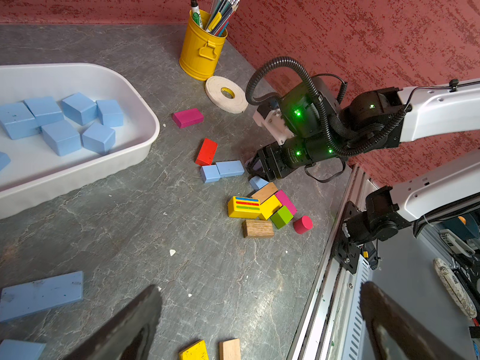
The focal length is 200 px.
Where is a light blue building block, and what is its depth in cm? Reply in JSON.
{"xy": [26, 299], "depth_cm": 20.5}
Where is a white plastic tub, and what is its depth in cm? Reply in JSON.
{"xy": [36, 79], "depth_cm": 28.0}
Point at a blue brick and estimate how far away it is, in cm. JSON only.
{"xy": [46, 110], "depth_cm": 28.5}
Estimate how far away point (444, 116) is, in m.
0.27
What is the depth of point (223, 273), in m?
0.33
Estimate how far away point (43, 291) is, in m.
0.21
